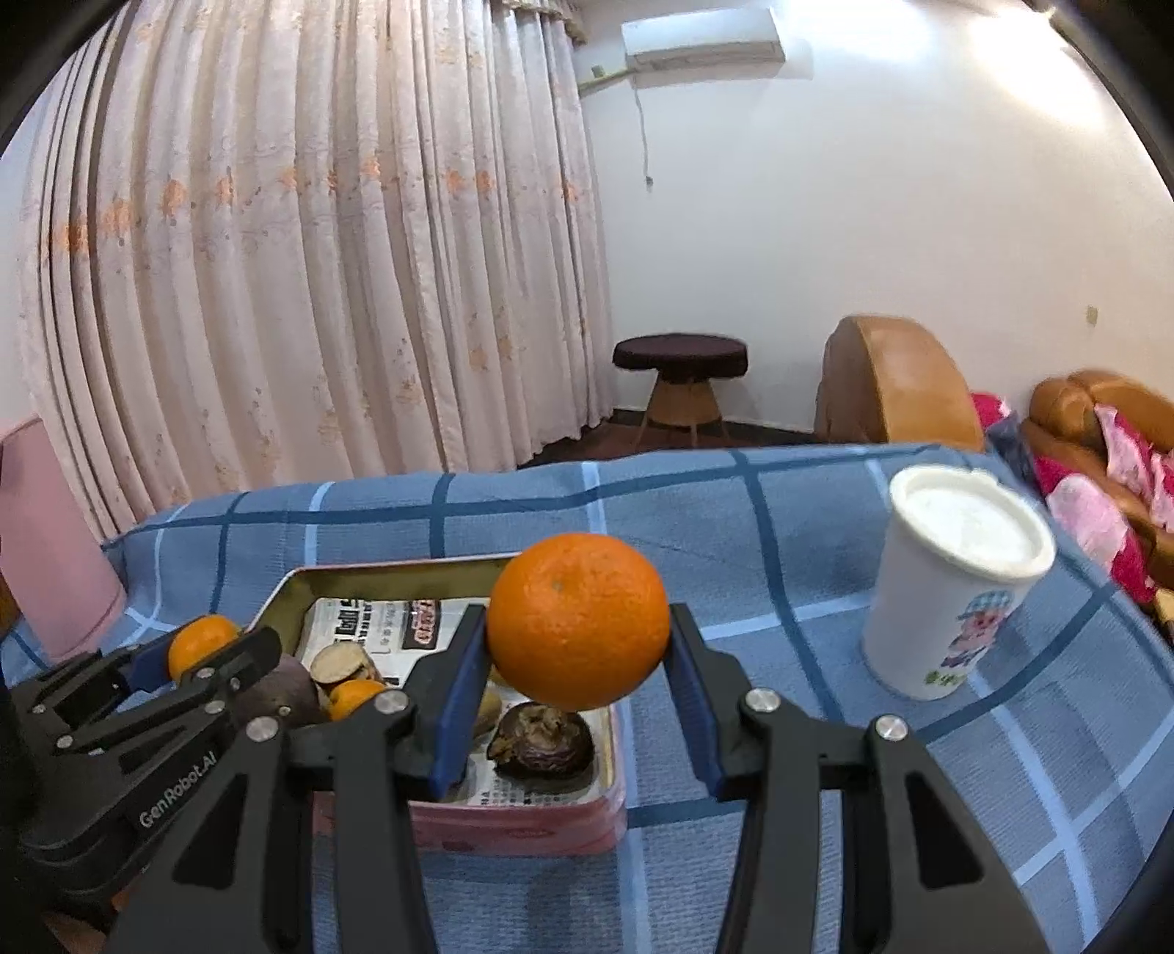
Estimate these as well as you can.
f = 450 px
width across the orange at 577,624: 4 centimeters
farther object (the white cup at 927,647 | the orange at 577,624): The white cup
